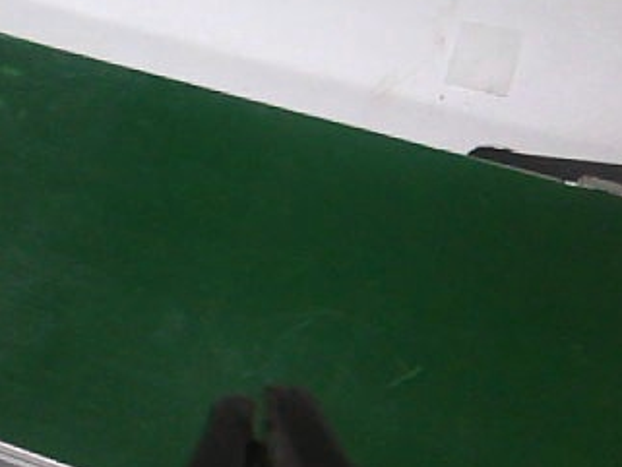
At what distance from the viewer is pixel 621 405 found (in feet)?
0.97

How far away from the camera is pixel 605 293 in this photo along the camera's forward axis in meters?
0.31

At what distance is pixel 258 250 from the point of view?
318 mm

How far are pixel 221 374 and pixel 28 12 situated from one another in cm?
25.3

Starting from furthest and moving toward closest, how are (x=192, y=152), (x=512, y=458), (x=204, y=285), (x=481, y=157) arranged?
(x=481, y=157) → (x=192, y=152) → (x=204, y=285) → (x=512, y=458)

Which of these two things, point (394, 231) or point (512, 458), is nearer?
point (512, 458)

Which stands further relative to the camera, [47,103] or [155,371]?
[47,103]

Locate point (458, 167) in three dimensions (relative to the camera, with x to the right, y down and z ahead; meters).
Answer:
(0.051, -0.023, 0.334)

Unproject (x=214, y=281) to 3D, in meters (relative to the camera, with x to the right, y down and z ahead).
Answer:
(-0.032, 0.016, 0.312)

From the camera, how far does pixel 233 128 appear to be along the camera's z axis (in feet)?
1.12

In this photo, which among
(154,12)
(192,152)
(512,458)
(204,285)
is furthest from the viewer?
(154,12)

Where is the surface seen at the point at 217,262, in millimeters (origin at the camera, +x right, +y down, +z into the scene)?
(-31, 10, 316)

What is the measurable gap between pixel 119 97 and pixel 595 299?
0.18 meters

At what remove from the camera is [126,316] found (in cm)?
30.6

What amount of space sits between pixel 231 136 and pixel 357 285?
0.07 meters

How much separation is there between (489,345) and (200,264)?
9.6 centimetres

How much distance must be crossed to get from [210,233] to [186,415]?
6.3 cm

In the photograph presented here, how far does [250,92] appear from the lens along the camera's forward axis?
44.1cm

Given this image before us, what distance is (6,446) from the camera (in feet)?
0.94

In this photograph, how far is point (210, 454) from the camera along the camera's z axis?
9.6 centimetres

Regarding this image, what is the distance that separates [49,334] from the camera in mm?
303

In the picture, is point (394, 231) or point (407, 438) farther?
point (394, 231)

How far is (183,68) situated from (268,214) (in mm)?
149
